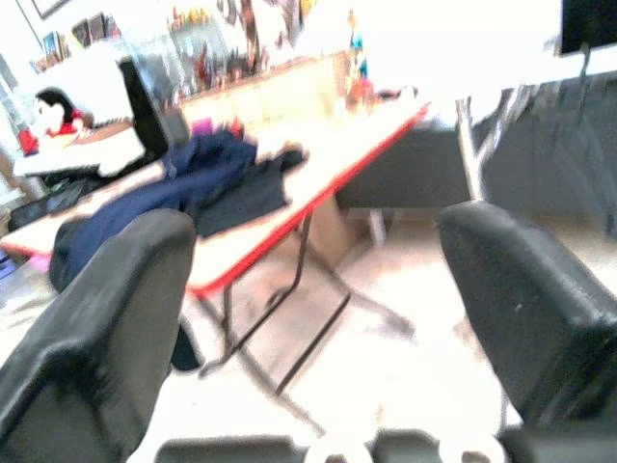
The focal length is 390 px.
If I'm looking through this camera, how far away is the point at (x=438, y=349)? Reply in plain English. In this image, the depth of the point at (x=438, y=349) is roughly 112.7 cm.
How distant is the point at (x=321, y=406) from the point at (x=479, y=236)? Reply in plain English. The actual distance between the point at (x=479, y=236) and the point at (x=321, y=406) is close to 113.1 cm.
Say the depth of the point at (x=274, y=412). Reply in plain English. The camera is separated from the point at (x=274, y=412) by 113.3 cm.
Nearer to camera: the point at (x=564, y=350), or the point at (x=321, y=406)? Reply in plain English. Between the point at (x=321, y=406) and the point at (x=564, y=350), the nearer to the camera turns out to be the point at (x=564, y=350).
